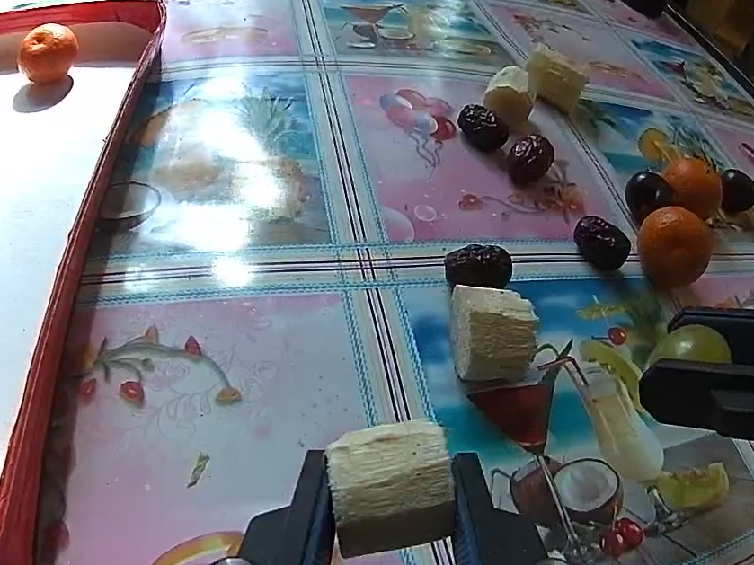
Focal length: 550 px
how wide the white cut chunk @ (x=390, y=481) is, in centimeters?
Around 2.4cm across.
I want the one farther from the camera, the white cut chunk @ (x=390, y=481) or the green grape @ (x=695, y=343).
The green grape.
